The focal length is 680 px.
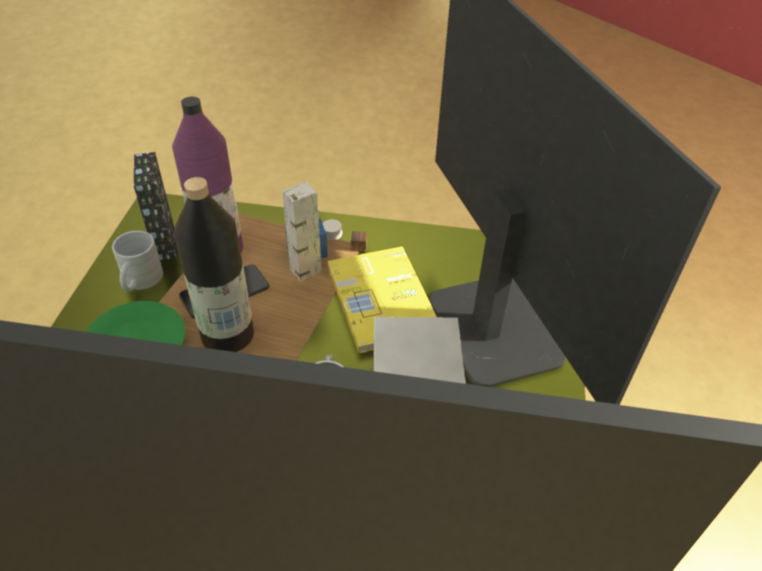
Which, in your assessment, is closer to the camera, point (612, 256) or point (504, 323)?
point (612, 256)

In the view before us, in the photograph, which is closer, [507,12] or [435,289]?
[507,12]

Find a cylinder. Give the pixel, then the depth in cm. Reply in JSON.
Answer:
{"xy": [333, 229], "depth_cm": 130.2}

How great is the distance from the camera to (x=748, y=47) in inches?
130.51

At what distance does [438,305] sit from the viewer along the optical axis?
118.3cm

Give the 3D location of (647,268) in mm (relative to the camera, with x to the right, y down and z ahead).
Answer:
(280, -18, 715)

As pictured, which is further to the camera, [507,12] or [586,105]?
[507,12]

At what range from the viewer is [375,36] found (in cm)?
364.4

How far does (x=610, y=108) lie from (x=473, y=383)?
1.654 ft

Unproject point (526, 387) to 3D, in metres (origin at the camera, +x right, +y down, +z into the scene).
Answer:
(0.230, 0.162, 1.074)

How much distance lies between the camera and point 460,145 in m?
1.117

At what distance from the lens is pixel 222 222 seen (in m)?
0.950

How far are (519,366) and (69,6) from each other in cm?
379.4

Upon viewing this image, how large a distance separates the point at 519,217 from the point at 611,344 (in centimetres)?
22.8

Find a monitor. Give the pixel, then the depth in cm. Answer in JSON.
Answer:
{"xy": [557, 206], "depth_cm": 86.3}

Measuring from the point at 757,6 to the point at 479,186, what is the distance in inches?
114.43

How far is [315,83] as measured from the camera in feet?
10.752

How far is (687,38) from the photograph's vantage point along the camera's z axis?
11.557 ft

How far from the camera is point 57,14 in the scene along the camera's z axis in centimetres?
375.8
